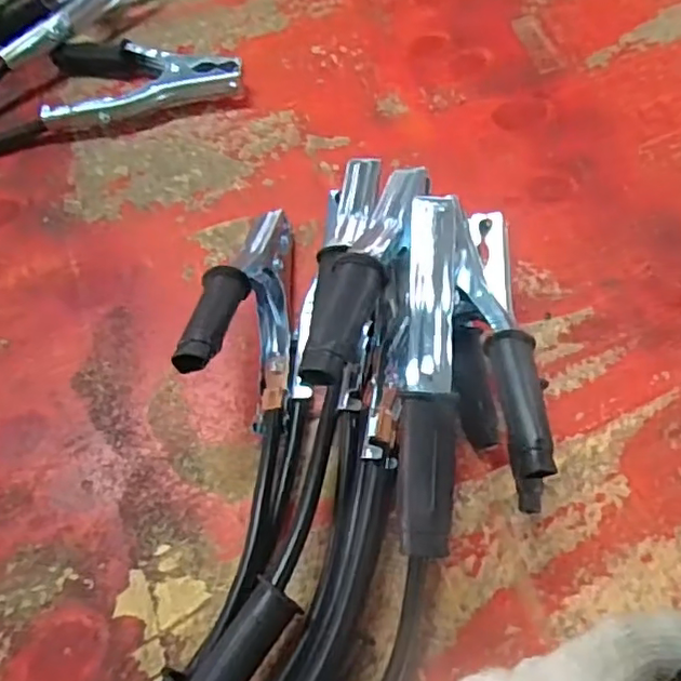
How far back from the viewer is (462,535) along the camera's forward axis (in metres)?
0.319

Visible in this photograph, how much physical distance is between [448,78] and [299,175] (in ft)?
0.455

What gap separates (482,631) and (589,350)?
0.161 meters

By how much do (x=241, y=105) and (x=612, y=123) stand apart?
0.257 metres

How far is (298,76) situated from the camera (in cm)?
47.6

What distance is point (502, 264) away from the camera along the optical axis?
1.065ft

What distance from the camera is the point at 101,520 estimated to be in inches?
13.04

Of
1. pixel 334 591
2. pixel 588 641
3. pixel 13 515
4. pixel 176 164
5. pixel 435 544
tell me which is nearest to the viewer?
pixel 588 641

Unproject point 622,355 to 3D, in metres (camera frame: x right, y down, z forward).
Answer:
(0.156, 0.008, 0.361)

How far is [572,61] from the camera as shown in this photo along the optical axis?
0.473 meters

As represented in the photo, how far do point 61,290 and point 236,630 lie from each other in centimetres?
23.9

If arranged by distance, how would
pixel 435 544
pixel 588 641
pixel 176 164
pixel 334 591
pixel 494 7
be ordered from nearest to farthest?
pixel 588 641 < pixel 435 544 < pixel 334 591 < pixel 176 164 < pixel 494 7

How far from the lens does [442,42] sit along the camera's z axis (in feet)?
1.616

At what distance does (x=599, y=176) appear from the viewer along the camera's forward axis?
0.422 m

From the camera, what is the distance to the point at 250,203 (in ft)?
1.397

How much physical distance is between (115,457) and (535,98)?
364 mm

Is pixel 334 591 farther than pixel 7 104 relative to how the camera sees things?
No

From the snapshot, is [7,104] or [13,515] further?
[7,104]

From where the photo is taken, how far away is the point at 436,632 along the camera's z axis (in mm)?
300

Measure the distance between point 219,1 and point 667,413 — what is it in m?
0.448

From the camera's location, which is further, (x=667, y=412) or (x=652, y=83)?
(x=652, y=83)

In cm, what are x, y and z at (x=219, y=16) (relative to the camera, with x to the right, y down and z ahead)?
(-9.4, -25.3, 51.0)

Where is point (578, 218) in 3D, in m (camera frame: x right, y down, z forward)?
(0.149, -0.076, 0.407)
